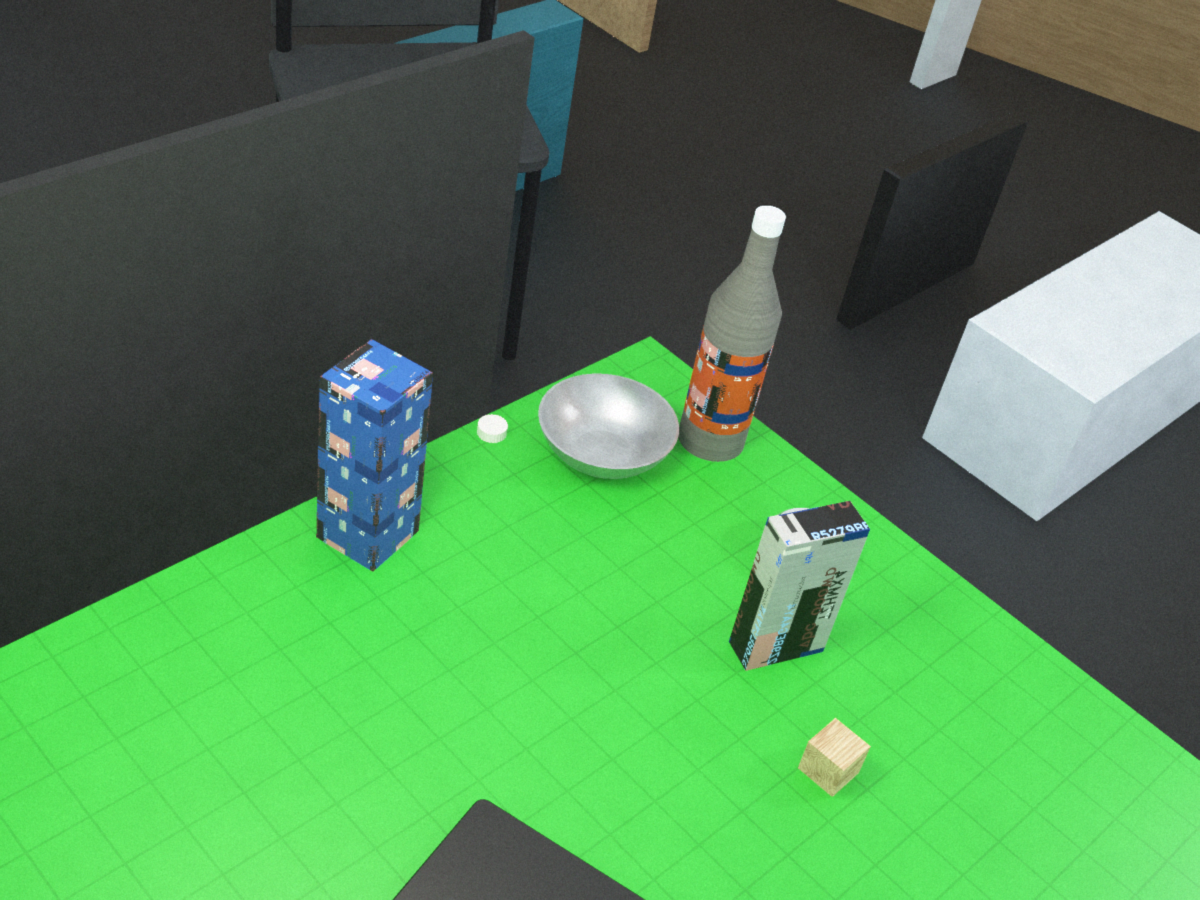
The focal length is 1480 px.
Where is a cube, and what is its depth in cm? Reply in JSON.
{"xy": [833, 757], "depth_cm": 131.0}
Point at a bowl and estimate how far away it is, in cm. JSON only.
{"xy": [608, 425], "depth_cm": 164.5}
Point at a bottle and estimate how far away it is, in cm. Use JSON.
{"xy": [734, 349], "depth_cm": 152.9}
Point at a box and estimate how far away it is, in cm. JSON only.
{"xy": [797, 584], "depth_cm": 135.1}
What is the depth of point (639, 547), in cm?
152.1
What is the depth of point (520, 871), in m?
1.214
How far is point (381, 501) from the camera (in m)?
1.385
